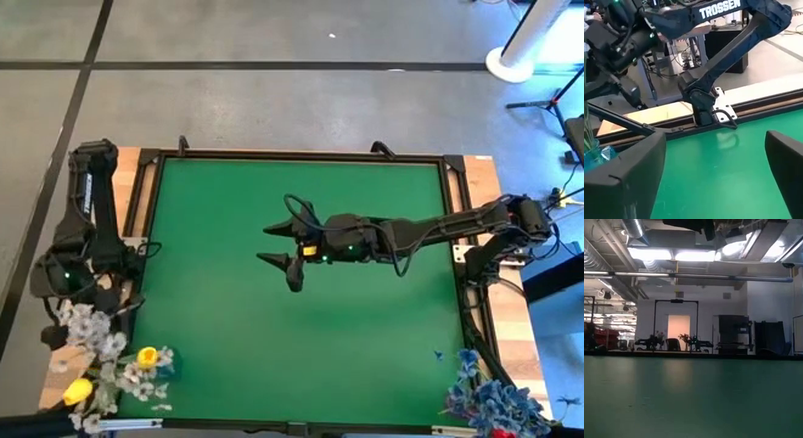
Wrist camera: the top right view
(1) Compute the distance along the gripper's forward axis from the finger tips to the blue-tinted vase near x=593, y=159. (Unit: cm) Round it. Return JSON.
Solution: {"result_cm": 24}
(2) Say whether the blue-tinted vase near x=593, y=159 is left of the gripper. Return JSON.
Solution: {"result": true}
